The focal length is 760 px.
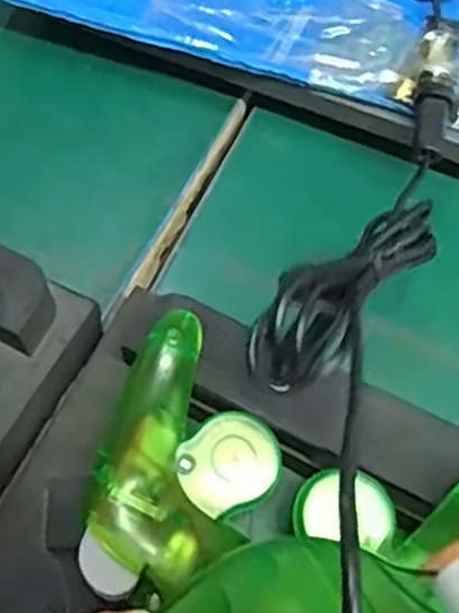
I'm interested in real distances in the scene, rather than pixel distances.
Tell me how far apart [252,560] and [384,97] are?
0.266 meters

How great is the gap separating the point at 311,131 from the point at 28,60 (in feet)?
0.537

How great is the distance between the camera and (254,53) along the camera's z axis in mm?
375

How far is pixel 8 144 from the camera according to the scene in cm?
39.1

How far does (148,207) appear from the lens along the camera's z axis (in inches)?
15.00

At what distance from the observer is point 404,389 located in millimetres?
352

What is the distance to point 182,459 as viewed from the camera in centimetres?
28.2

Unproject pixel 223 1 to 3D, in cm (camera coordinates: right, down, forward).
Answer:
(-0.3, -16.0, 38.7)

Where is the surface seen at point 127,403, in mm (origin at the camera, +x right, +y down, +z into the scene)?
(-36, 33, 267)

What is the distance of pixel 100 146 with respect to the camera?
0.396 metres

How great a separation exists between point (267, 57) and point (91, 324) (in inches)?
6.28

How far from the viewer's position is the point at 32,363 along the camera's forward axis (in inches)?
12.50

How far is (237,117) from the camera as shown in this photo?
0.407 meters

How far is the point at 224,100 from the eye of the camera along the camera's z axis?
1.346 ft

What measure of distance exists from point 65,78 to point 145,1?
2.58 inches

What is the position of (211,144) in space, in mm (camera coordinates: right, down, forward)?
(-10, -87, 398)
